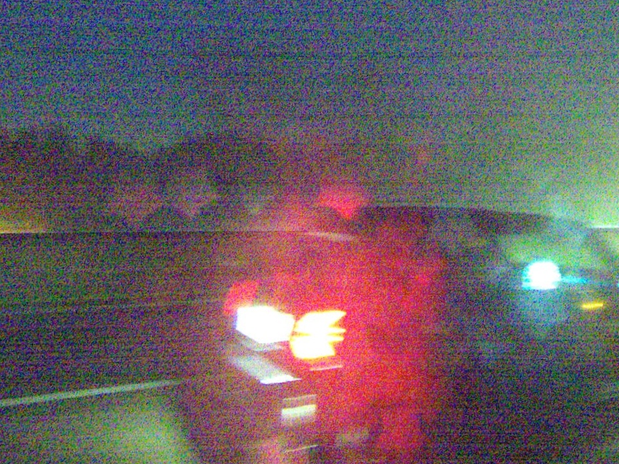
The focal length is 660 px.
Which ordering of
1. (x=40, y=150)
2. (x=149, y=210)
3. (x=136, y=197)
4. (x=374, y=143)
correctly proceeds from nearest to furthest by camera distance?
(x=149, y=210) → (x=136, y=197) → (x=40, y=150) → (x=374, y=143)

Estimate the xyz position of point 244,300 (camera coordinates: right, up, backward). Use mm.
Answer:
(-305, -316, -3252)

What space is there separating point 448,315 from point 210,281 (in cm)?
122

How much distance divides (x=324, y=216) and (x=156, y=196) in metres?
0.86

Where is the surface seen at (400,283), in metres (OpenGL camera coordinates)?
(0.48, -0.26, -3.41)

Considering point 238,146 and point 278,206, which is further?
point 238,146

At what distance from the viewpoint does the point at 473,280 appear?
419 cm

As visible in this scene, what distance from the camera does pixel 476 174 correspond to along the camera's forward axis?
4917cm

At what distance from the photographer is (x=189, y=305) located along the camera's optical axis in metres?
3.17

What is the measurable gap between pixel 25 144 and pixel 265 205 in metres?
19.7

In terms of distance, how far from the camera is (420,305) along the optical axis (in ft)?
10.6

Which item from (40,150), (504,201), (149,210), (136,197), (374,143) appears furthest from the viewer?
(504,201)

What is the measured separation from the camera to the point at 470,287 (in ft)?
12.8

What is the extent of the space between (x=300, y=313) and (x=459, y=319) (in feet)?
3.04

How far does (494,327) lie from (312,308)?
1.09 metres

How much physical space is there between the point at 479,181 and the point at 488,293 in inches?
1838

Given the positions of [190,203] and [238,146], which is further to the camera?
[238,146]

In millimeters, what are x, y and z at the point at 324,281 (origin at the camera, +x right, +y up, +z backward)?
(107, -307, -4245)

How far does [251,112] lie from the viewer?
4095 centimetres

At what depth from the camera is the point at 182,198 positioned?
11.9 feet

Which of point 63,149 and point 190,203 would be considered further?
point 63,149

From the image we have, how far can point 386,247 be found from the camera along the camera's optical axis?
3412mm

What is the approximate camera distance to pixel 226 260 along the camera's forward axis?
3.39 metres
